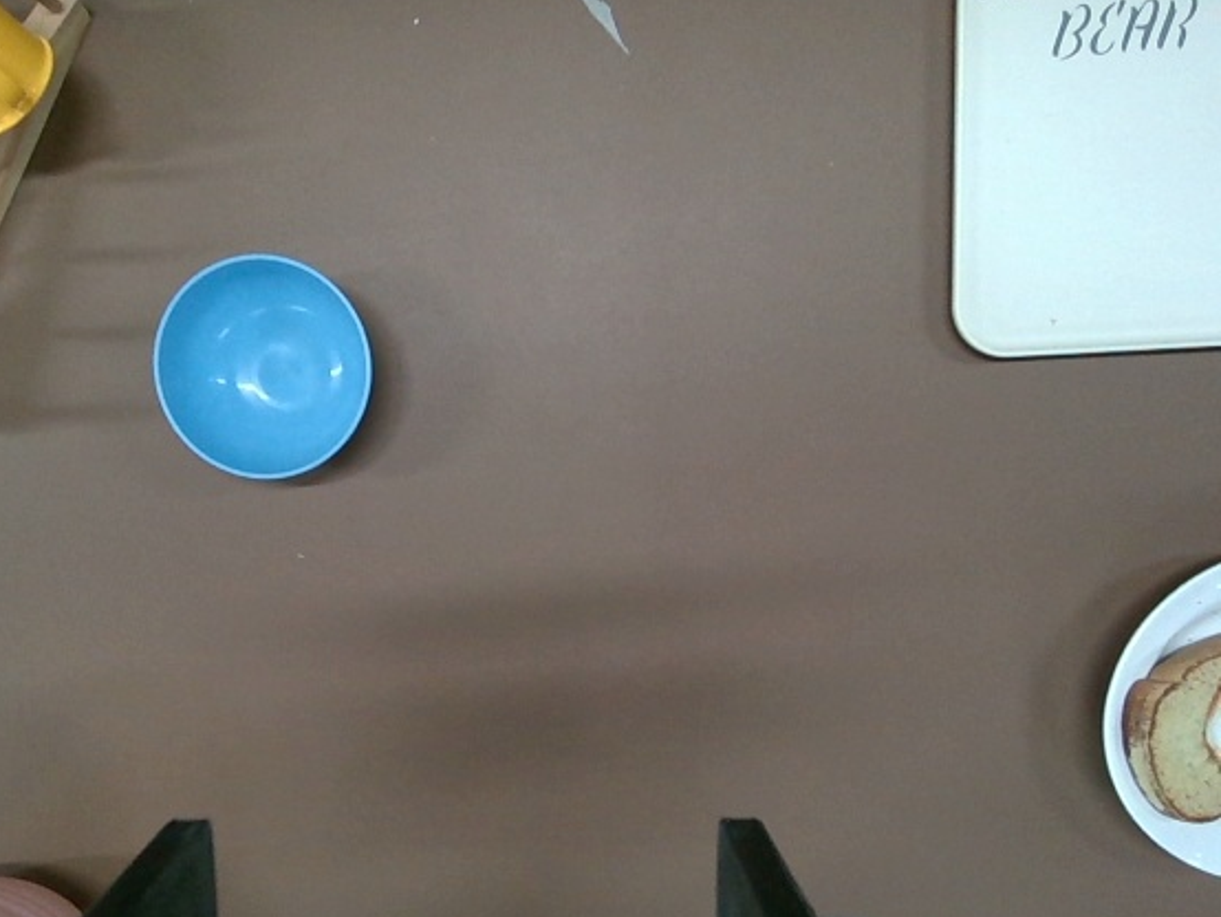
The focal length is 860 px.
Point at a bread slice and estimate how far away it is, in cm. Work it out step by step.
Location: (1173, 704)
Endpoints: (1172, 655), (1172, 816)
Span in the image = 816 - 655 = 161 px
Actual span ≈ 10.2 cm
Distance from the camera = focal length * actual span / span in the image = 860 * 10.2 / 161 = 54.5 cm
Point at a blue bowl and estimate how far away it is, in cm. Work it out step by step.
Location: (263, 362)
Endpoints: (263, 254), (263, 479)
Span in the image = 479 - 254 = 225 px
Actual span ≈ 13.7 cm
Distance from the camera = focal length * actual span / span in the image = 860 * 13.7 / 225 = 52.4 cm
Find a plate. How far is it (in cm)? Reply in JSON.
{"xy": [1189, 613], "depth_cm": 54.1}
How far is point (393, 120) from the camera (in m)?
0.545
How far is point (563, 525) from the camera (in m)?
0.571
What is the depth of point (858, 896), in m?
0.592
